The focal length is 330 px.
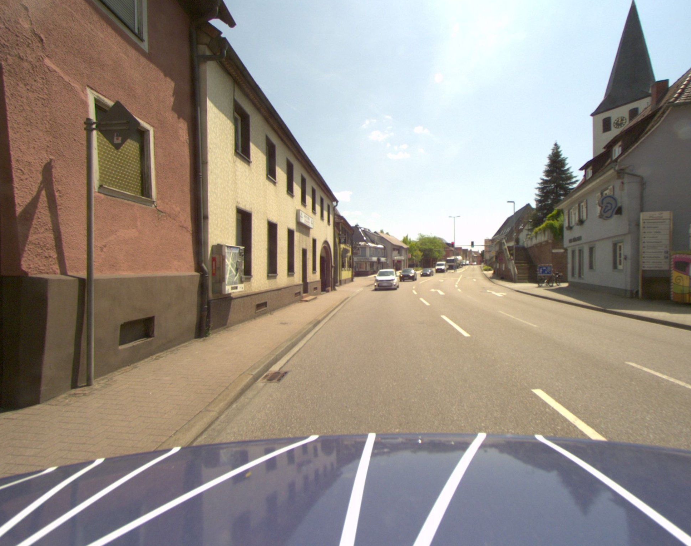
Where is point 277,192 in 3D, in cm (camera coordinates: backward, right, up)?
(-1104, -220, 266)

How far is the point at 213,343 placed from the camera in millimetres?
6860

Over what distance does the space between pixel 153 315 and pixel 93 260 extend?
48.6 inches

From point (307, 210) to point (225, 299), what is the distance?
923 centimetres

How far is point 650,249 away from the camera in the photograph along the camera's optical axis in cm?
1197

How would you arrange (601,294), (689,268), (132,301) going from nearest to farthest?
(132,301) → (689,268) → (601,294)

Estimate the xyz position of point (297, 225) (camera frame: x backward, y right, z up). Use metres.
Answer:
(-13.66, -1.88, 1.96)

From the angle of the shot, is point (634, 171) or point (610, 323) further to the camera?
point (634, 171)

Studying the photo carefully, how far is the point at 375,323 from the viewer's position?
9.45 metres

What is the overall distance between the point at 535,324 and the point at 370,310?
5893 millimetres

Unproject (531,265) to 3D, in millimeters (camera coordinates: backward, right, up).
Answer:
(-33612, 20282, 792)

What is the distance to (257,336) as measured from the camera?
7.48m

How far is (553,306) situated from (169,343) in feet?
43.1

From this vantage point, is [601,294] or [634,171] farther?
[601,294]

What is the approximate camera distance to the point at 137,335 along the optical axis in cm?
514

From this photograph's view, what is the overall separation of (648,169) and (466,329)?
11674 millimetres

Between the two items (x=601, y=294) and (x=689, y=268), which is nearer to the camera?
(x=689, y=268)

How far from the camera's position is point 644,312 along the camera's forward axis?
965 centimetres

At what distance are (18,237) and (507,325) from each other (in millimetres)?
9155

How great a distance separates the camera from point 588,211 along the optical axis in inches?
676

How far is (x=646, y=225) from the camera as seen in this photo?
11989 millimetres

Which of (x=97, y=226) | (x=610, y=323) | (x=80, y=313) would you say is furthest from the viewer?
(x=610, y=323)

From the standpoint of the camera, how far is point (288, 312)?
37.3ft
